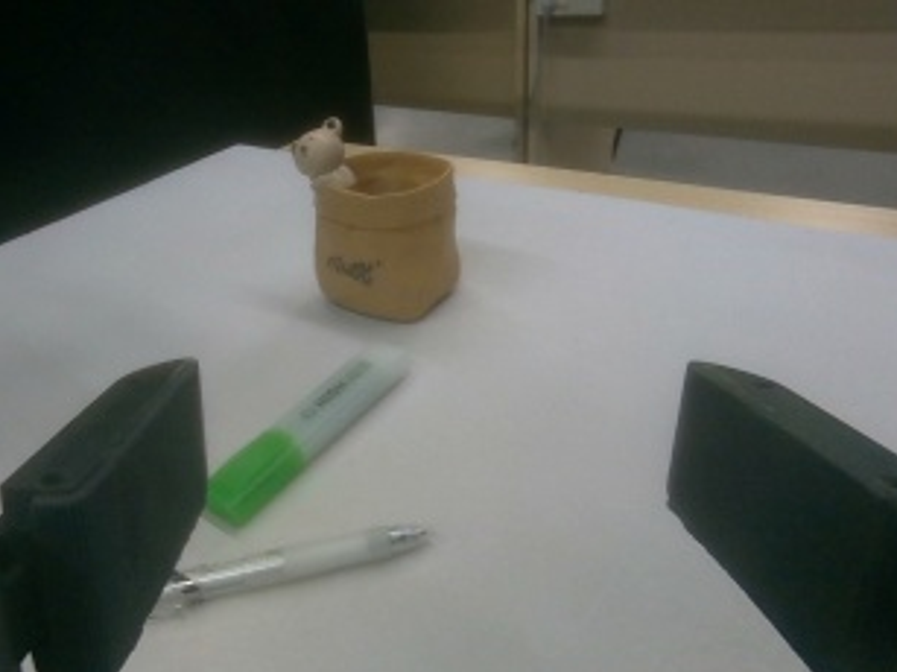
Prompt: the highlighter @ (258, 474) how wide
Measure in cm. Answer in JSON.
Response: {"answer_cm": 2.2}

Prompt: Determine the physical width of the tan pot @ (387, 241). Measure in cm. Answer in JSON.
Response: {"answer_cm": 7.7}

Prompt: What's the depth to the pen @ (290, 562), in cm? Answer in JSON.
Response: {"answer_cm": 22.5}

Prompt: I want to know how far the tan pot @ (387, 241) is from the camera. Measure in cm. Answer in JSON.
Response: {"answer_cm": 33.5}

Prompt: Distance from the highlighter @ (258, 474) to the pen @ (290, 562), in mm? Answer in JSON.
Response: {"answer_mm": 43}

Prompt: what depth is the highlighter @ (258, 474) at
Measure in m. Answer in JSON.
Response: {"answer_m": 0.256}

